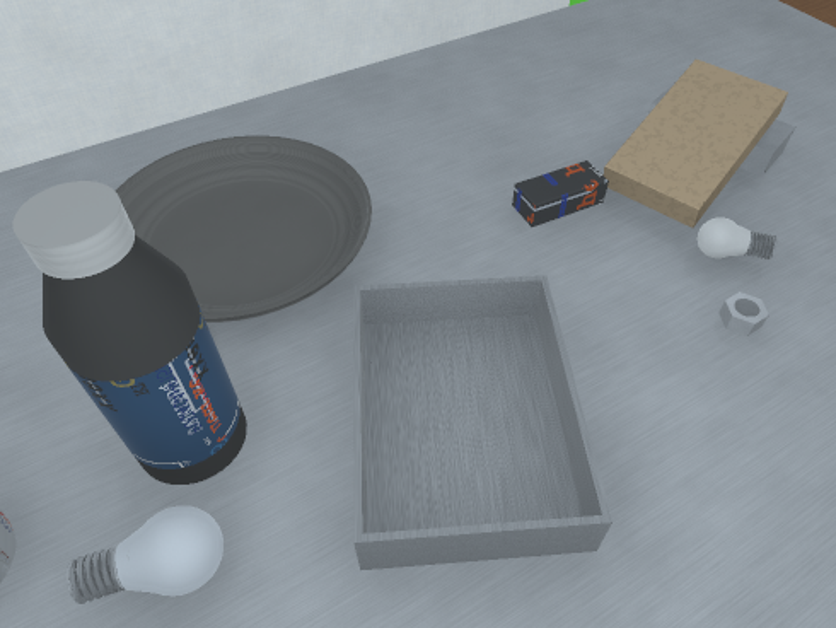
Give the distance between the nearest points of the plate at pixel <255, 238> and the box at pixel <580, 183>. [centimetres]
8.7
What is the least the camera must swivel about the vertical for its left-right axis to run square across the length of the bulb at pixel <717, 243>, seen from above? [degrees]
72
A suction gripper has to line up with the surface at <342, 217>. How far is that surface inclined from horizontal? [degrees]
25
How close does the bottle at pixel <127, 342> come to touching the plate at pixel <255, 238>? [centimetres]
2.9
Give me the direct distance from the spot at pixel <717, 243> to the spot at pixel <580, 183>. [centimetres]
8.5
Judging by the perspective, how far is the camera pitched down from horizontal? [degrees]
49
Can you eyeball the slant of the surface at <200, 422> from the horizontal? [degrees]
90
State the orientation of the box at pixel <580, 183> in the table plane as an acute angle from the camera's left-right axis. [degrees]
26
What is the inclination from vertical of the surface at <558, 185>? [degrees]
89
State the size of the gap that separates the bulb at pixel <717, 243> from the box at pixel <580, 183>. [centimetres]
6.0
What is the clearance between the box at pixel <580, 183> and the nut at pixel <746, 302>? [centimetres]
10.1
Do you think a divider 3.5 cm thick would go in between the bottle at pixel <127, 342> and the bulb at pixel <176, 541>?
no
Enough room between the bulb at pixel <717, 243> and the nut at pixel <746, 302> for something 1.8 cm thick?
yes
